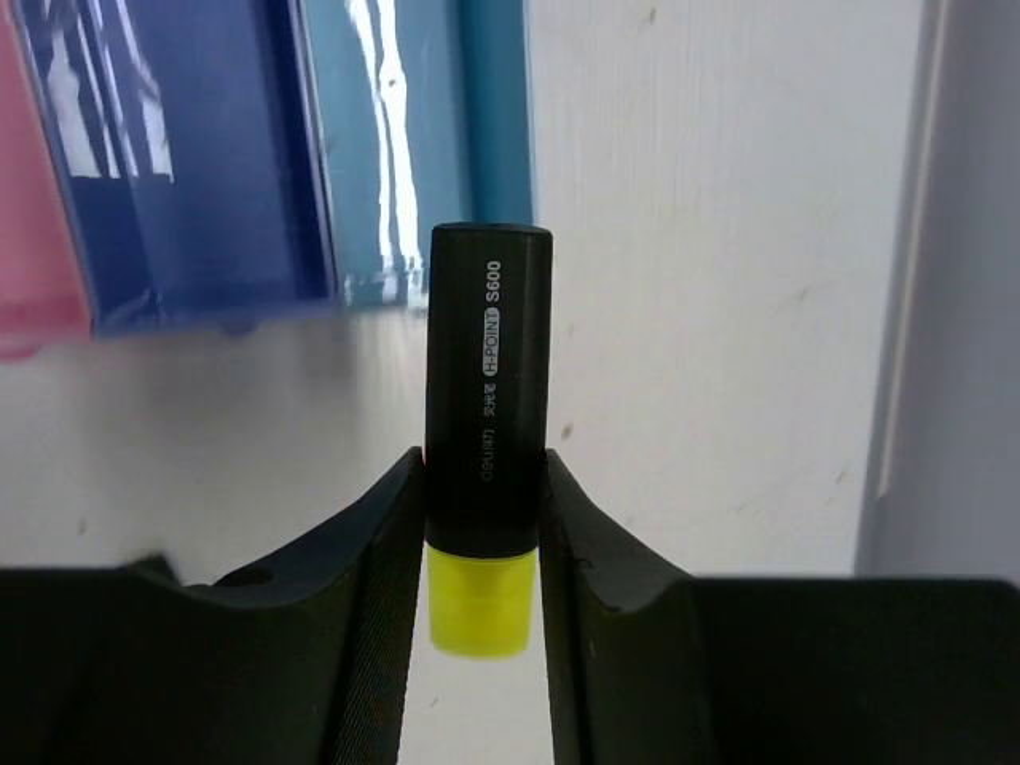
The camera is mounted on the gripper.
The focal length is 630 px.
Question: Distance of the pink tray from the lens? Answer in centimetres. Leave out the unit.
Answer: 24.2

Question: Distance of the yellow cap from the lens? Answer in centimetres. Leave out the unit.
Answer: 14.2

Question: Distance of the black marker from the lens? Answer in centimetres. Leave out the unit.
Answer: 12.3

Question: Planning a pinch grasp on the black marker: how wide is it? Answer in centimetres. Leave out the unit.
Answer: 2.5

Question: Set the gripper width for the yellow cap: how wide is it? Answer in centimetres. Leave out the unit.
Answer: 2.3

